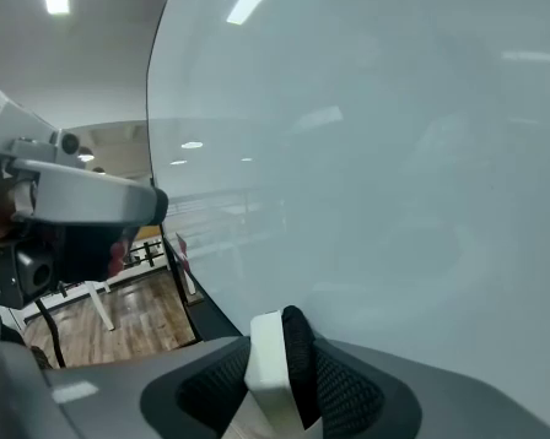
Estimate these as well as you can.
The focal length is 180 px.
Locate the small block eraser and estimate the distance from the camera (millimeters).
269,379, 71 mm

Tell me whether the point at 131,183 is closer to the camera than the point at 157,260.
Yes

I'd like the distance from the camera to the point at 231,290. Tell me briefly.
Estimated at 238 mm.

